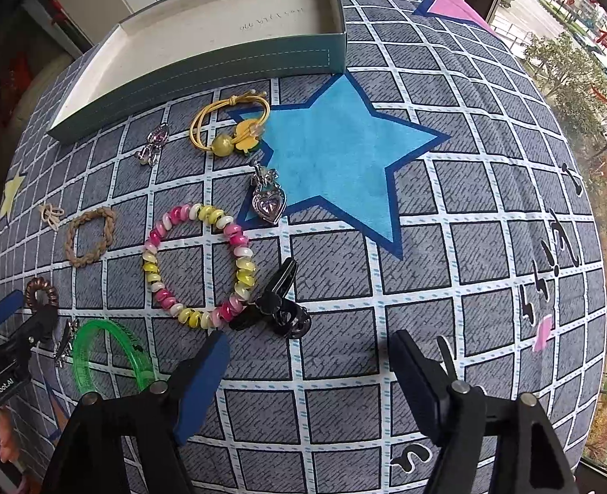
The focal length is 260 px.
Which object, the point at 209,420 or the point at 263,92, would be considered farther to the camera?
the point at 263,92

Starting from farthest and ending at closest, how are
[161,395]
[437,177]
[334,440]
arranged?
[437,177] > [334,440] > [161,395]

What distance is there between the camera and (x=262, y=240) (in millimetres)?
134

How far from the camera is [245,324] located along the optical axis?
12.0cm

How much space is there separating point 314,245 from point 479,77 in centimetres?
20.1

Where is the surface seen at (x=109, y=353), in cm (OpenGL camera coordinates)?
(-13.2, -6.8, -12.9)

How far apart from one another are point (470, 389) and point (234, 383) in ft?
0.360

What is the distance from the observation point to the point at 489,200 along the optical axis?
0.126 m

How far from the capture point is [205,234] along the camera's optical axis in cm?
13.8

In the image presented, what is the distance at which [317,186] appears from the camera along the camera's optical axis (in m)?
0.137

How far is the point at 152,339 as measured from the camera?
0.128 m

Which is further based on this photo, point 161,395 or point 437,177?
point 437,177

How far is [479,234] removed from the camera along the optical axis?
123mm

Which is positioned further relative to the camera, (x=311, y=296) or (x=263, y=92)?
(x=263, y=92)

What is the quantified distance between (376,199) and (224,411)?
0.140 metres

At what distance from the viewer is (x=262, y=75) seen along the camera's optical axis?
0.508ft

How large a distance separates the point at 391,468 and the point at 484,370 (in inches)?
3.00

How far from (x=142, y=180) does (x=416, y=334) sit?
19.3 cm

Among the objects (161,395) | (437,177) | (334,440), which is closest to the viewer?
(161,395)

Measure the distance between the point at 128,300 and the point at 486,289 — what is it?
0.694 feet

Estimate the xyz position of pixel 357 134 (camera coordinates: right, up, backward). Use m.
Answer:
(0.031, 0.066, -0.142)

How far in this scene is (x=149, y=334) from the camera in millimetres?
129

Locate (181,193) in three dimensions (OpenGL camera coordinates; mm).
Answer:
(-74, 33, -145)
